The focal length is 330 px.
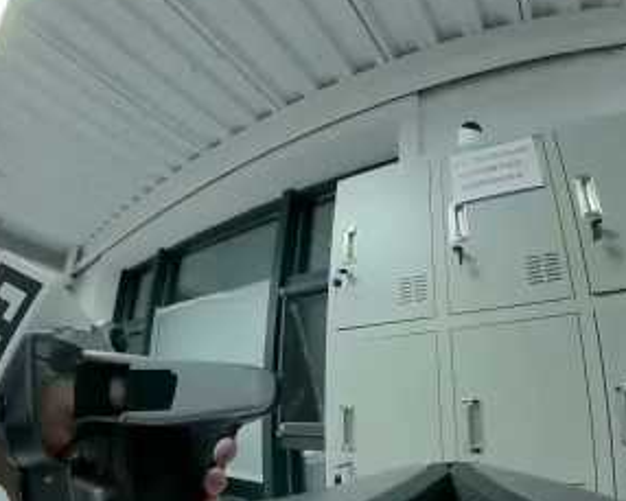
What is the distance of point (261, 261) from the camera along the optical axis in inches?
98.58

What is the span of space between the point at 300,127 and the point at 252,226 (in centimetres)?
100.9

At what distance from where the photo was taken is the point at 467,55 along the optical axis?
4.479 ft

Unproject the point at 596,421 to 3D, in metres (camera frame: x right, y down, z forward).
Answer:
(0.455, 0.287, 0.363)

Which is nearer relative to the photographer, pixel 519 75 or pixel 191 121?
pixel 519 75

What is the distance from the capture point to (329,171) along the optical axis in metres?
2.184

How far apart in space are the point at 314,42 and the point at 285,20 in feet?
0.590

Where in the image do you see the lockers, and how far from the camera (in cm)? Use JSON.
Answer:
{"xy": [528, 348], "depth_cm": 49.5}

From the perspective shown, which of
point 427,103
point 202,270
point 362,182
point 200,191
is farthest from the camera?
point 202,270

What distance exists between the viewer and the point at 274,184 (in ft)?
7.836

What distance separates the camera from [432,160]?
0.819 metres

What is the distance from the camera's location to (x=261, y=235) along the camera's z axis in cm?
261.7

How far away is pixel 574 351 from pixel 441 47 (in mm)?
1611

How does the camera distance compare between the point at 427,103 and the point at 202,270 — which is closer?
the point at 427,103

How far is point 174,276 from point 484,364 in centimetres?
327.8

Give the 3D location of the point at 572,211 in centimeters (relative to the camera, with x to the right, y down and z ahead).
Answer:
(50.6, -10.3, 53.2)

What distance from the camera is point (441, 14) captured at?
1372mm

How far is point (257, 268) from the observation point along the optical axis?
8.248 feet
